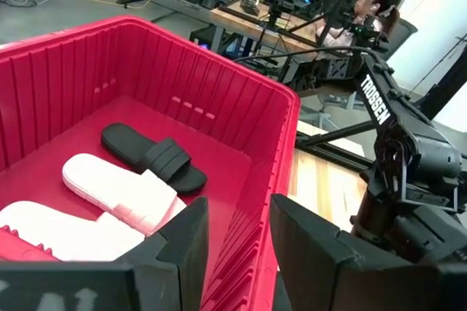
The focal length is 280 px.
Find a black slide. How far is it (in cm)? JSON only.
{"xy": [160, 157], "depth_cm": 54.8}
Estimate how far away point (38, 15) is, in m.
3.119
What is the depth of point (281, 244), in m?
0.091
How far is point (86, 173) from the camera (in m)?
0.495
